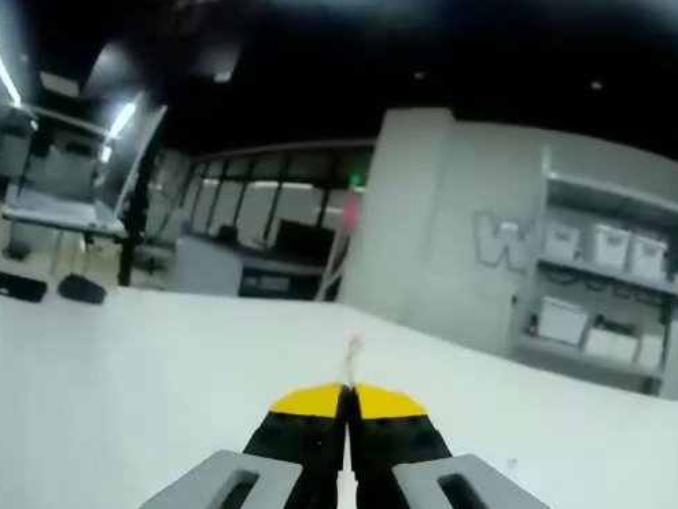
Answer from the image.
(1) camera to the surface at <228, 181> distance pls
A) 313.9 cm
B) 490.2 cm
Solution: B)
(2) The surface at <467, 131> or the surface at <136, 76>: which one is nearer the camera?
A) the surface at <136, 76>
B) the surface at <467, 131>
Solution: A)
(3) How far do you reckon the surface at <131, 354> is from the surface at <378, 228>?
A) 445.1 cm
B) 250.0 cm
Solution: B)
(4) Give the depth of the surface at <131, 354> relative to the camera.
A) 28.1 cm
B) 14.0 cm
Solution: A)
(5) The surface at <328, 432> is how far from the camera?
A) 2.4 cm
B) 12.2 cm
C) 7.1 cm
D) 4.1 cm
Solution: C)
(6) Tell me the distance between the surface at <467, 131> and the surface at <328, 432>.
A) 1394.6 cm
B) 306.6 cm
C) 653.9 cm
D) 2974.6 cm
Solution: B)
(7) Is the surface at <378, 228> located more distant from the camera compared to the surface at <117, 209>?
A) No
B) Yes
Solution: B)
